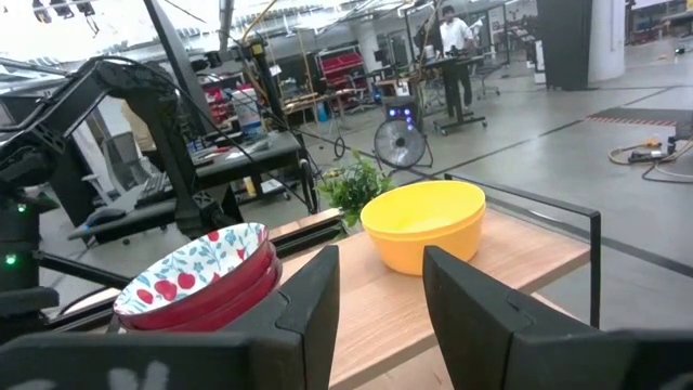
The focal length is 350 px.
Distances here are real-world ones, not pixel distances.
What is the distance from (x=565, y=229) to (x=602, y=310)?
148.9 centimetres

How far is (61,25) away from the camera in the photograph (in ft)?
12.07

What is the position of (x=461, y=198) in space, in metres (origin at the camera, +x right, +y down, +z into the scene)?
(0.114, 0.003, 0.351)

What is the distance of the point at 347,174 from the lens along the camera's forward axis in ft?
2.46

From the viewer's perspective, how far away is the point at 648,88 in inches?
158.05

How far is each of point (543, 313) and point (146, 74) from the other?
676 millimetres

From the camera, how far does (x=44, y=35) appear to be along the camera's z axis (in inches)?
142.02

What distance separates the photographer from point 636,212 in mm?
2004

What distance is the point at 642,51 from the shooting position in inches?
181.77

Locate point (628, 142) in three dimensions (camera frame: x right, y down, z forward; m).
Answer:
(2.323, -0.442, 2.870)

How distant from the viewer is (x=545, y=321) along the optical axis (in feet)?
0.20

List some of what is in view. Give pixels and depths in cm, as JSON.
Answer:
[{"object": "floral bowl", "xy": [200, 275], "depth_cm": 32.0}]

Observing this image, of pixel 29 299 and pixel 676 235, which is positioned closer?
pixel 29 299

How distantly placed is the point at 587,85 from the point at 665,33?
46.64 inches

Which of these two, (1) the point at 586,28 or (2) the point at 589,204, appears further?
(1) the point at 586,28

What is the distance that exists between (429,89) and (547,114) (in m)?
1.42

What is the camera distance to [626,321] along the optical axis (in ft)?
4.52
